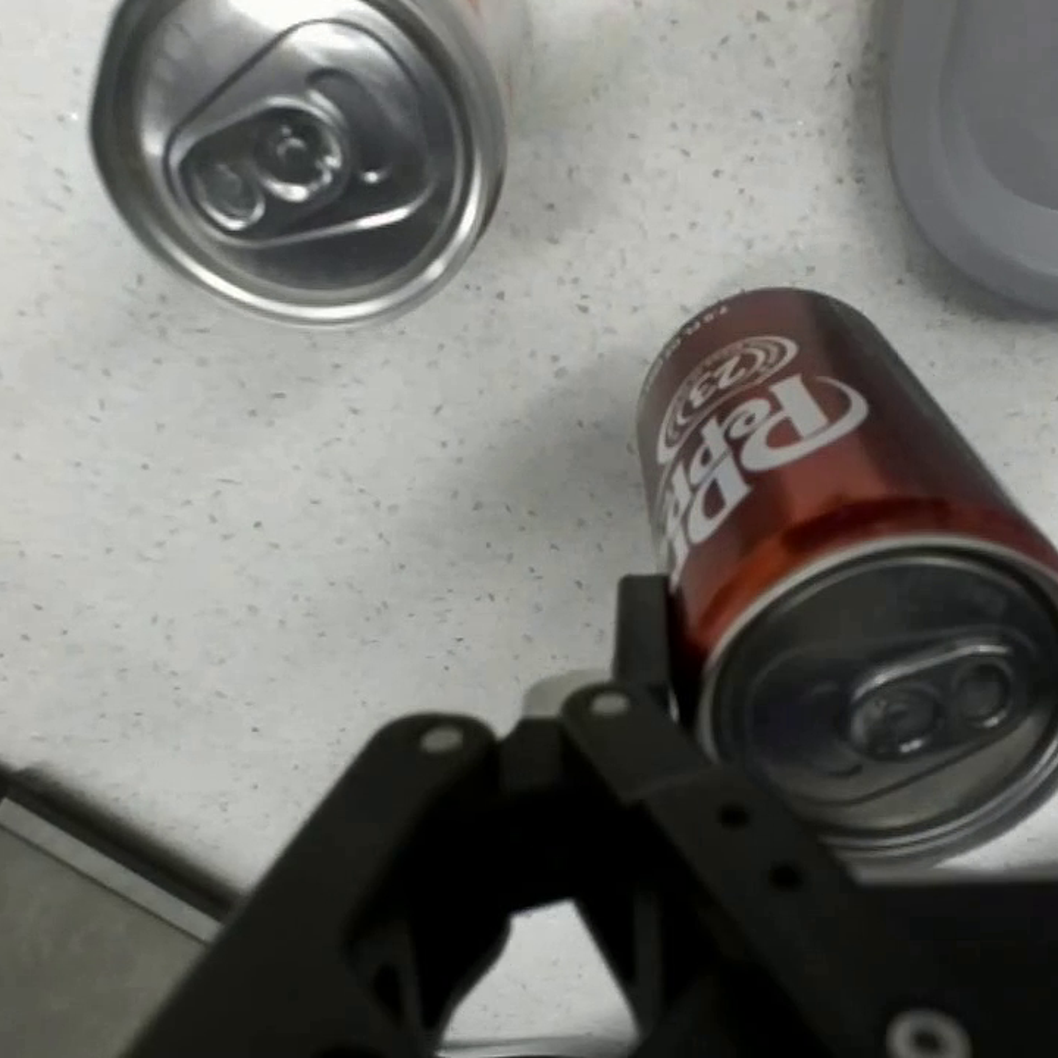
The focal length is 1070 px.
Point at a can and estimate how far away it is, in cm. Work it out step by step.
Position in the image: (294, 115)
Opposite edges: (97, 162), (506, 162)
Apparent size = 506 - 97 = 409 px
True size ~ 5.5 cm
Distance from the camera = focal length * true size / apparent size = 1070 * 5.5 / 409 = 14.4 cm
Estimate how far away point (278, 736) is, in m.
0.361
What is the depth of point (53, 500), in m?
0.302
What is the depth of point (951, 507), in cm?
13.9
